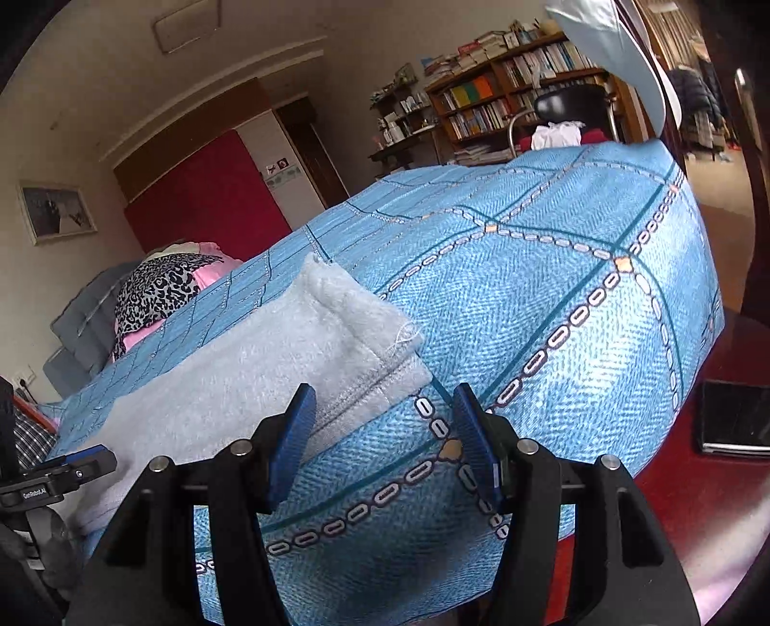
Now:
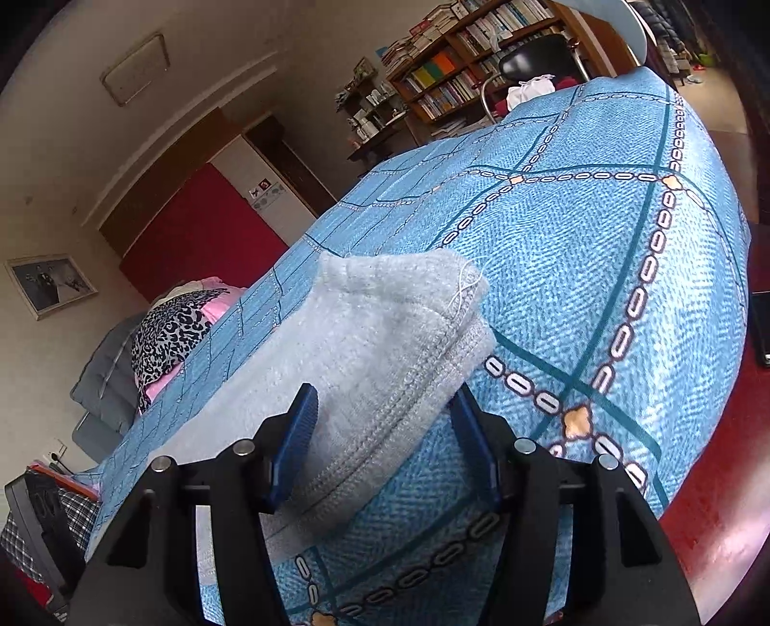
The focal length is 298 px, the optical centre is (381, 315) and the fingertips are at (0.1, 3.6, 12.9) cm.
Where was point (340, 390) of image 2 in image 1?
[290, 382]
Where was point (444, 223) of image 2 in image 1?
[413, 256]
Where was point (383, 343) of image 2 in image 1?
[333, 360]
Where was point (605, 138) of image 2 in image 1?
[584, 207]
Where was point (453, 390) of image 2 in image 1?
[374, 407]
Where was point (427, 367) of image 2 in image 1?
[359, 391]
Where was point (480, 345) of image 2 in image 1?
[406, 375]
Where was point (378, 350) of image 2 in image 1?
[328, 364]
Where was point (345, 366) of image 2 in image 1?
[299, 364]
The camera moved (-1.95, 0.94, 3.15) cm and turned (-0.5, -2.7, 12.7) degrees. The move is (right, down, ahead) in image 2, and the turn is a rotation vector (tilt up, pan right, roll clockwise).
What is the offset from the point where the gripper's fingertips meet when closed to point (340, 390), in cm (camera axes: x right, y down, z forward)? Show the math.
In image 1: (290, 382)
Lens distortion: too large to triangulate
Estimated depth: about 13.6 cm
Right of the camera = (x - centre x) * depth / focal length = (340 - 381) * 13.6 / 298 = -1.9 cm
Down from the camera = (y - centre y) * depth / focal length = (390 - 315) * 13.6 / 298 = 3.4 cm
From the fingertips = (right, down, depth) - fingertips = (-1.9, 3.4, 13.6) - (0.1, 3.6, 12.9) = (-2.0, -0.2, 0.7) cm
Between the fingers? maybe
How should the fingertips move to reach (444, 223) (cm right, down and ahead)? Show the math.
In image 1: (413, 256)
Lens distortion: too large to triangulate
Estimated depth: about 21.0 cm
Right of the camera: about 4.7 cm
Down from the camera: about -6.9 cm
From the fingertips = (right, down, depth) - fingertips = (4.7, -6.9, 21.0) - (0.1, 3.6, 12.9) = (4.6, -10.5, 8.1) cm
Between the fingers? no
